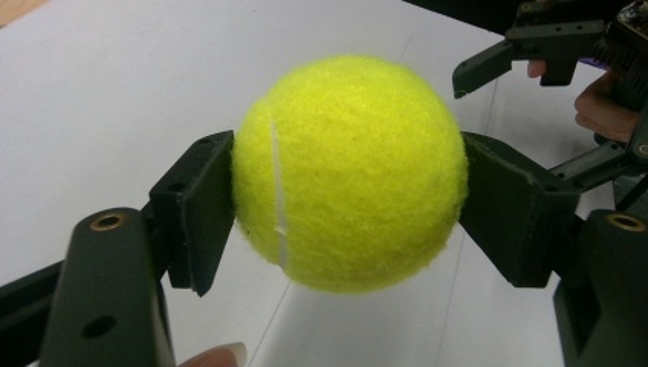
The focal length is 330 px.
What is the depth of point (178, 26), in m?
0.298
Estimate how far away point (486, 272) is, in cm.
21.6
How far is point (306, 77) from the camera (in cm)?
8.9
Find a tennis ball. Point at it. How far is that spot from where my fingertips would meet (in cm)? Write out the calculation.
Where the fingertips would meet: at (338, 169), depth ≈ 10.8 cm
Tennis ball: at (349, 165), depth ≈ 8.0 cm
Forward = object depth - fingertip depth = 8.0 - 10.8 = -2.8 cm
Right of the fingertips ≈ 0.1 cm
Down from the fingertips ≈ 0.0 cm
Distance = √(forward² + right² + down²) = √((-2.8)² + 0.1² + 0.0²) = 2.8 cm
